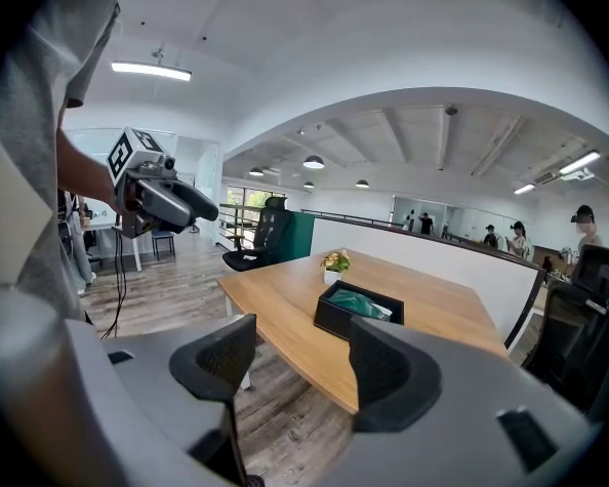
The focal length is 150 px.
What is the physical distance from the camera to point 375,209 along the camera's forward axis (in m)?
5.759

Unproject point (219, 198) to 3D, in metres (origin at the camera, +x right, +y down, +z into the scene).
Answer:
(-2.003, -1.062, 3.341)

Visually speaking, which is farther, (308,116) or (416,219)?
(416,219)

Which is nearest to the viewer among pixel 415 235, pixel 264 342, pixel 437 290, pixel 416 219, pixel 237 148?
pixel 437 290

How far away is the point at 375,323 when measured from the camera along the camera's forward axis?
73mm

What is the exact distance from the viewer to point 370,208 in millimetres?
5863

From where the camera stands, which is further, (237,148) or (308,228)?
(237,148)

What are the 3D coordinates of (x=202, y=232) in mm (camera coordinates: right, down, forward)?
(-2972, -321, 4063)

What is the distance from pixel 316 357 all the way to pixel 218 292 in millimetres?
1794

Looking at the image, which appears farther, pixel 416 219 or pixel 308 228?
pixel 416 219

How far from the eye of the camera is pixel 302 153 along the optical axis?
17.572 ft

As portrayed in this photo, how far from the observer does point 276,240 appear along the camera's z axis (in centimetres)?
180.5

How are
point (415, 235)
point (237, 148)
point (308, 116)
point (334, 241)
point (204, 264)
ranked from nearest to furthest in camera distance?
point (415, 235), point (334, 241), point (308, 116), point (204, 264), point (237, 148)

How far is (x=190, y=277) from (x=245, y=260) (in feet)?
3.546

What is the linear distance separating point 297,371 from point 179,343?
0.318 m

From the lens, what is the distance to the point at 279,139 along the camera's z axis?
4.420m

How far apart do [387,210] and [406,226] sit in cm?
102.1

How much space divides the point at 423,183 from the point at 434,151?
1.259 meters

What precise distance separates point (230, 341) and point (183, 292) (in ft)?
6.932

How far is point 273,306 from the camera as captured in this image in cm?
45.3

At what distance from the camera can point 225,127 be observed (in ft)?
9.301

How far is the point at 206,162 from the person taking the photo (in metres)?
3.399

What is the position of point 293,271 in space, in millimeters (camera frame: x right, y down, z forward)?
(-51, 131, 728)
